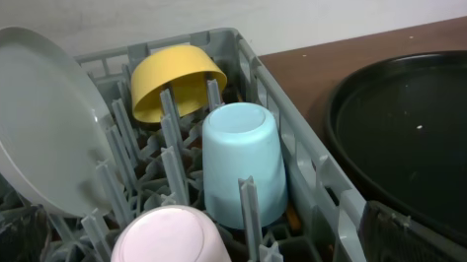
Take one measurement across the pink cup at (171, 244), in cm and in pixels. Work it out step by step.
Real size ~ 5.8 cm
Opposite edges: (115, 244), (223, 244)
Apparent size = 223 - 115 = 108 px
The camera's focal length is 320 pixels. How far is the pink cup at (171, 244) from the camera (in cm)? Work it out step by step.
Distance from the camera = focal length * real size / apparent size = 320 * 5.8 / 108 = 17.2 cm
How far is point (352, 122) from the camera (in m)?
0.394
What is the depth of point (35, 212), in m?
0.088
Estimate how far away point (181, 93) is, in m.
0.436
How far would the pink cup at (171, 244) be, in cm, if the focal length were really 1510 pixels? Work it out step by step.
Distance from the camera = focal length * real size / apparent size = 1510 * 5.8 / 108 = 81.1 cm
